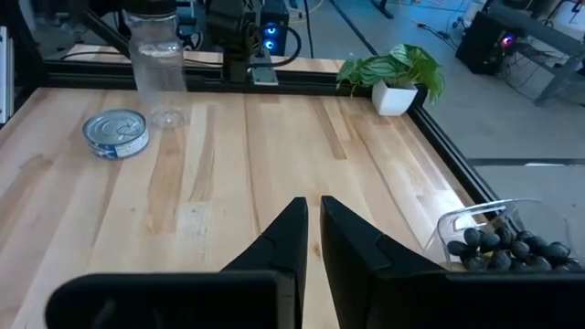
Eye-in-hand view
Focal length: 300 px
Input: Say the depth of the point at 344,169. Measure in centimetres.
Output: about 48.7 centimeters
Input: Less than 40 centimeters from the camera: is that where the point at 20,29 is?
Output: no
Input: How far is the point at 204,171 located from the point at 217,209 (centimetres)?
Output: about 7.4 centimeters
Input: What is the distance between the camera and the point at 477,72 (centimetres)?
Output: about 307.5 centimeters
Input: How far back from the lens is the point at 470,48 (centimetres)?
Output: about 313.0 centimeters
